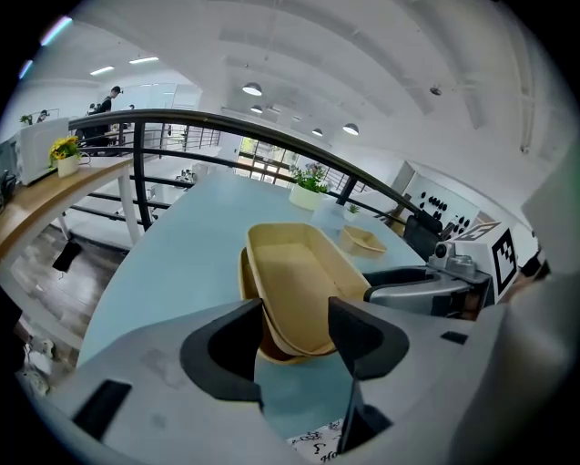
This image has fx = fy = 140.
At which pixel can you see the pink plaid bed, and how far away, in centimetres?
Not found
Give the pixel coordinates of the top container.
(290, 273)
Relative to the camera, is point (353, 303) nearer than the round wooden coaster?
Not in this picture
